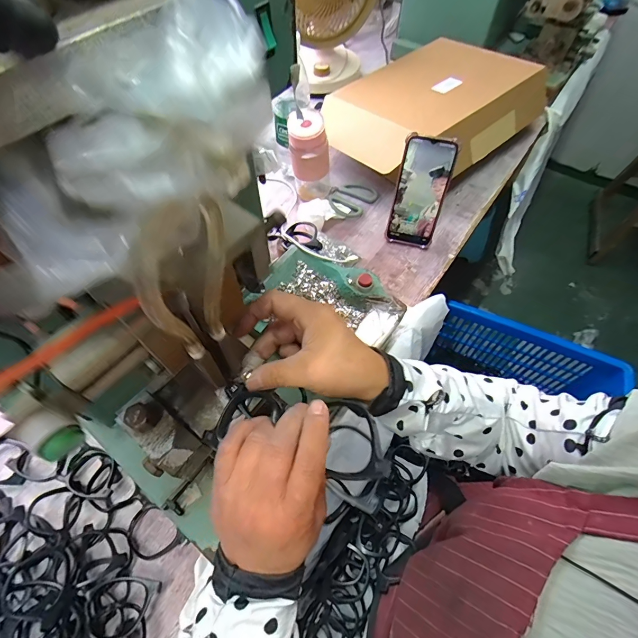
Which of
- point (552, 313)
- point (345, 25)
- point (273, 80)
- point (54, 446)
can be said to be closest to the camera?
point (54, 446)

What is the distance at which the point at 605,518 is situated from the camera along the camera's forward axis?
21.2 cm

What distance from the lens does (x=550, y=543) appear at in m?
0.220

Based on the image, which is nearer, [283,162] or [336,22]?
[283,162]

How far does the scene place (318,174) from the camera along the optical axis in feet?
2.027

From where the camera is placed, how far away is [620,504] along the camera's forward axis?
0.692ft

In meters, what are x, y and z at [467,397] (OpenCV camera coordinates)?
(0.133, 0.071, 0.318)

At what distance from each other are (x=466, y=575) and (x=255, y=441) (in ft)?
0.574

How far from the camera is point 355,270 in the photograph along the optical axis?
49.7cm

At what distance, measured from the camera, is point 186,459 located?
0.265 meters

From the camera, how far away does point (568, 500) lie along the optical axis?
234 mm

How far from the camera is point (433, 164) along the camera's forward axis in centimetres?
54.0

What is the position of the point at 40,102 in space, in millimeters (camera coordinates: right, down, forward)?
(-71, -55, 91)

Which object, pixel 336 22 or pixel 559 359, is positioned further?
pixel 559 359

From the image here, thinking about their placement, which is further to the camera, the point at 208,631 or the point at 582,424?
the point at 582,424

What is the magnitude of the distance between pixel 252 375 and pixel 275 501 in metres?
0.091

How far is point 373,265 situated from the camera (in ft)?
1.971

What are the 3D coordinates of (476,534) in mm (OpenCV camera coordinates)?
(114, 156, 257)

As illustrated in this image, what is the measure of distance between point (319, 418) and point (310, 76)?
901 millimetres

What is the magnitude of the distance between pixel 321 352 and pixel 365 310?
229 mm

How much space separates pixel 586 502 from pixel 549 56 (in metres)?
1.027

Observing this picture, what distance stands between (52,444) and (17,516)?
33.4 cm

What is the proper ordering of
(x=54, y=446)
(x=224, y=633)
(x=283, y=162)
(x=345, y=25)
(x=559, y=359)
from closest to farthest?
(x=54, y=446), (x=224, y=633), (x=283, y=162), (x=345, y=25), (x=559, y=359)
